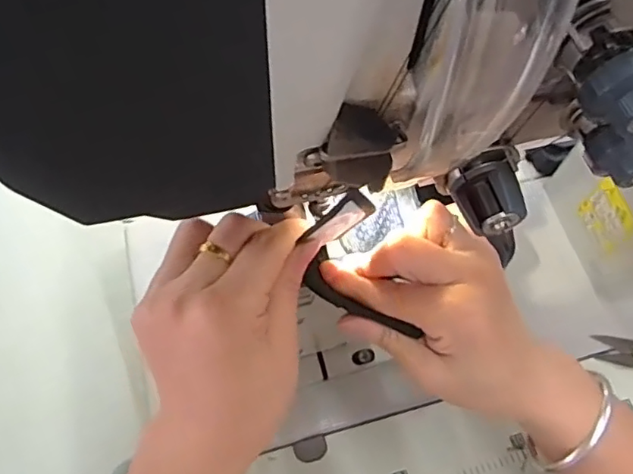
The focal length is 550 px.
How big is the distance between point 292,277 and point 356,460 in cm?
23.3

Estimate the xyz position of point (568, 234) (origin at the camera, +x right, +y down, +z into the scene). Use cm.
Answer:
(24.1, -0.3, 51.7)

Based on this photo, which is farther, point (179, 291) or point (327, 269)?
point (327, 269)

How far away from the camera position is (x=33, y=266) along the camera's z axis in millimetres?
507

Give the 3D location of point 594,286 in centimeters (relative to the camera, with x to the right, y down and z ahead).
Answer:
(25.5, 4.5, 49.5)

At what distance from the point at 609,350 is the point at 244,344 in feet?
1.232

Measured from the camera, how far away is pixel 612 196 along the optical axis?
438 millimetres

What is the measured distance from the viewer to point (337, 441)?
43.7 centimetres

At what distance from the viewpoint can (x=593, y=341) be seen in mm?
476

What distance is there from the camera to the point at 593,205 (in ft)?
1.559

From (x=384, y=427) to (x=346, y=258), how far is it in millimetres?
195

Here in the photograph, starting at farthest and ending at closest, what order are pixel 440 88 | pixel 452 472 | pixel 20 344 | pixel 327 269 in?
pixel 20 344 → pixel 452 472 → pixel 327 269 → pixel 440 88

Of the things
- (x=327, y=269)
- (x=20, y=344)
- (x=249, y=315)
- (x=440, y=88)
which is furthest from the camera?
(x=20, y=344)

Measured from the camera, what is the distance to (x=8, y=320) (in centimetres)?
48.8

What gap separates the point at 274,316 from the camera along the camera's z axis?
250 mm

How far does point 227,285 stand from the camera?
0.235m

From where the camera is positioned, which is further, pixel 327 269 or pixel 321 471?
pixel 321 471

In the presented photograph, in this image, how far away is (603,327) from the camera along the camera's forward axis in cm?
47.9

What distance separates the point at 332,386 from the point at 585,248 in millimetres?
264

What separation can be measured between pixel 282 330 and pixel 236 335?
2.9 cm

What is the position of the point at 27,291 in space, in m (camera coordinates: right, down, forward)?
(-0.253, 0.048, 0.499)

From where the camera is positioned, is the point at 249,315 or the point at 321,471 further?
the point at 321,471

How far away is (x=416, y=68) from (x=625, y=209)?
36.7 centimetres
